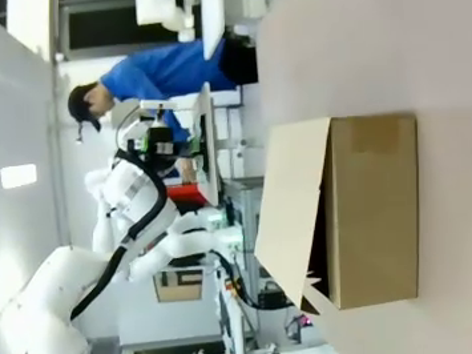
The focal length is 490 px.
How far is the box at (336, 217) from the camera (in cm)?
45.9
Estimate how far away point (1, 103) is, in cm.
384.8
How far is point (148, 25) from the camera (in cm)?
586.3
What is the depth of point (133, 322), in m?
5.78
